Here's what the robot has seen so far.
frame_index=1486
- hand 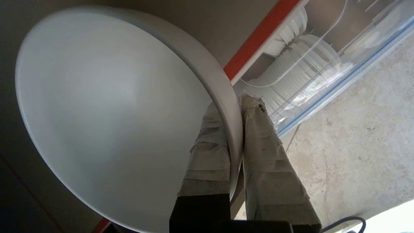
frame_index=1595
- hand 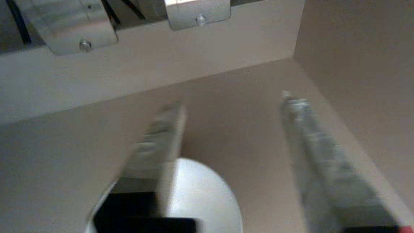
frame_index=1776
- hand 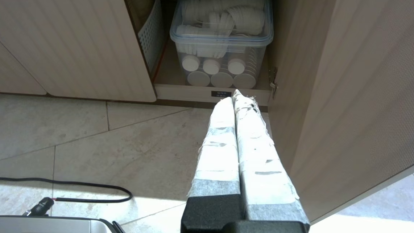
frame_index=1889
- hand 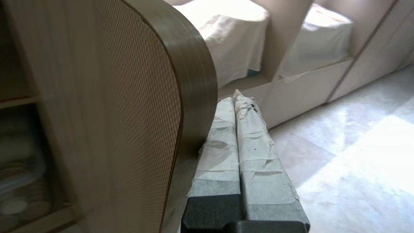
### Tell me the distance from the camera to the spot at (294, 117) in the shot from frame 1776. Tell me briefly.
Depth: 557 mm.

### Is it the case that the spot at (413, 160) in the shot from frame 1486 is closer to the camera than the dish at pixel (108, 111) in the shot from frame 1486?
no

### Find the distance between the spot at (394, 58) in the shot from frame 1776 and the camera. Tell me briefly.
234 mm from the camera.

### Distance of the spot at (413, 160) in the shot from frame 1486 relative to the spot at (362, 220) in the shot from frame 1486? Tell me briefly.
I get 221 mm.

